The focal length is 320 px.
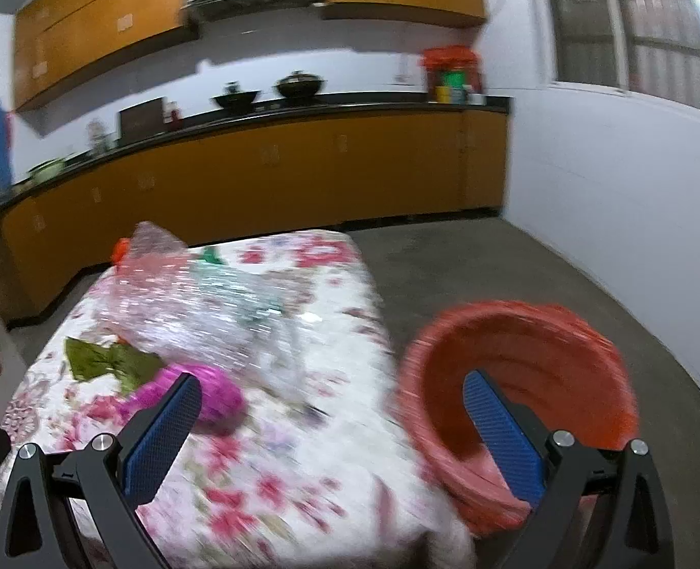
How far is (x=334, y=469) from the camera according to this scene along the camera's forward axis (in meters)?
0.223

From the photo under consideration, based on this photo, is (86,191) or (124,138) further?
(124,138)

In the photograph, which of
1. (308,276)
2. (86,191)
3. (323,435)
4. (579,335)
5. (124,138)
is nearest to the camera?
(323,435)

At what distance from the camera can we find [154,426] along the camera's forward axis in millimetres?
71

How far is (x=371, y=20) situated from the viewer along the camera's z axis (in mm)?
1683

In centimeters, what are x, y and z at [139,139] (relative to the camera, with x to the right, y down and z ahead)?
(-151.3, -106.2, 173.7)

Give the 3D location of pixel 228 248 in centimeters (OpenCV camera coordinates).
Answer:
(-24.4, -7.2, 59.8)

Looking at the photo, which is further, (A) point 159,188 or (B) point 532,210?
(B) point 532,210

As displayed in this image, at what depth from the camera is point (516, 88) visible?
1520 mm

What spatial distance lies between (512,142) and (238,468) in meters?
2.206

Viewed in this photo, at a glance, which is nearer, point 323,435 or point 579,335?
point 323,435

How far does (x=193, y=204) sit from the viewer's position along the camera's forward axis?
64.25 inches

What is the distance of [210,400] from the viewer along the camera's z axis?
242 mm

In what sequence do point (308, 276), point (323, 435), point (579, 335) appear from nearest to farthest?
point (323, 435) < point (579, 335) < point (308, 276)

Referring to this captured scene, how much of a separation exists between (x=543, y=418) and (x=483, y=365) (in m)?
0.141

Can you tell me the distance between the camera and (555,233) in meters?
1.545

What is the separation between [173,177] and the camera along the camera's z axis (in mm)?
1527

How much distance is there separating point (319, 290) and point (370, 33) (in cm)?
223.6

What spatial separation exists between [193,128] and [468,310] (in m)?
1.729

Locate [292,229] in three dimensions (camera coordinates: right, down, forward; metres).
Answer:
(-0.344, -0.329, 1.841)

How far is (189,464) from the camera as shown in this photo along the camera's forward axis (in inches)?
8.64

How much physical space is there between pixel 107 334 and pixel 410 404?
0.446 metres

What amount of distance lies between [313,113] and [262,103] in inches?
22.05
